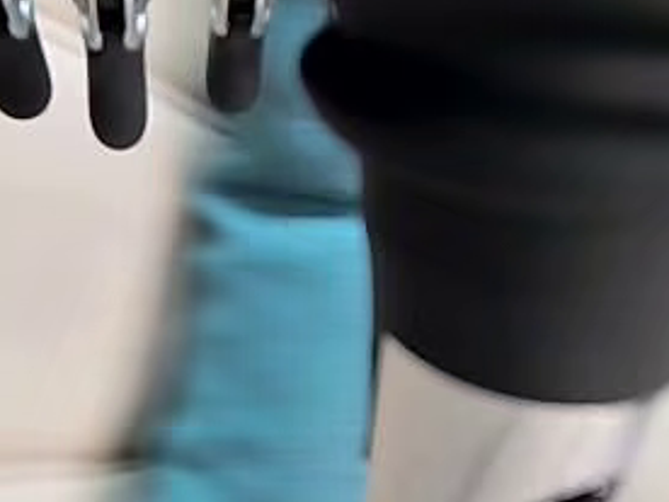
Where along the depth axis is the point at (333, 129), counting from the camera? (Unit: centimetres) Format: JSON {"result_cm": 6.8}
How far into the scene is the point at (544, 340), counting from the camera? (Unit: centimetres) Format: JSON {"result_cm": 6.9}
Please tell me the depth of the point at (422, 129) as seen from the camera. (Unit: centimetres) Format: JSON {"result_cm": 6.4}
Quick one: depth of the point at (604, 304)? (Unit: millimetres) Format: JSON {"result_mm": 68}
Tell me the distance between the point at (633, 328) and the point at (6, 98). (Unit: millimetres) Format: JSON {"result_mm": 133}
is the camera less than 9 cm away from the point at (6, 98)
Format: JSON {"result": false}
